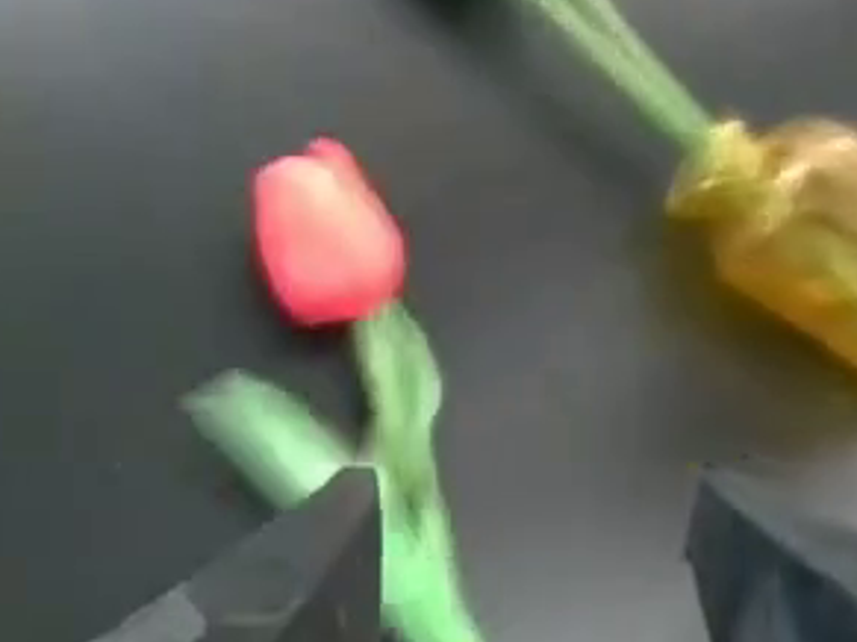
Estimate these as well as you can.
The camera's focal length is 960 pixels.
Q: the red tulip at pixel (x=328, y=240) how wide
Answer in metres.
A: 0.035
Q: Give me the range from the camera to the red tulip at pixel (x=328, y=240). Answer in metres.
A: 0.245
